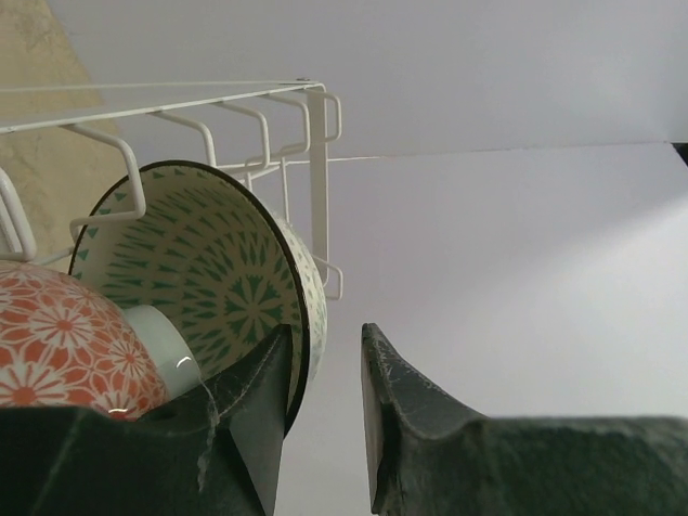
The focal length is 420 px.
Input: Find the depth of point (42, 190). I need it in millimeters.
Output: About 314 millimeters from the camera.
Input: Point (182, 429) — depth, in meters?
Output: 0.060 meters.
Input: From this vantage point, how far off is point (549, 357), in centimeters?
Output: About 56.5 centimeters from the camera.
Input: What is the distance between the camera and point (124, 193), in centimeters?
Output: 15.3 centimeters or so.
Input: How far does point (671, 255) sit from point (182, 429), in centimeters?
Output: It's about 81.7 centimeters.
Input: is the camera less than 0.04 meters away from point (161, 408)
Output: No
